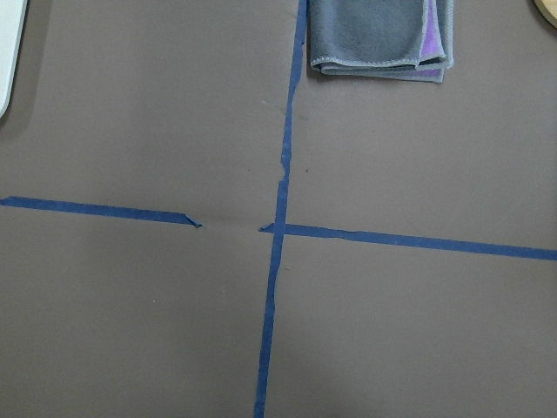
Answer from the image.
Checking: how far is pixel column 241, row 50 from my camera right now?
15.1 inches.
depth from camera for pixel column 92, row 312
14.8 inches.
distance from camera to pixel column 279, row 67?
15.1 inches.
What's the depth to pixel column 126, row 131?
15.0 inches.
Distance, pixel column 332, row 197 to pixel column 450, row 118?
5.4 inches.
Distance, pixel column 279, row 67 to pixel column 126, row 131?
6.2 inches.
Checking: how far is pixel column 22, row 178 from my camera right now?
14.9 inches.
what's the real distance pixel column 92, row 312 to pixel column 22, row 178
5.6 inches.
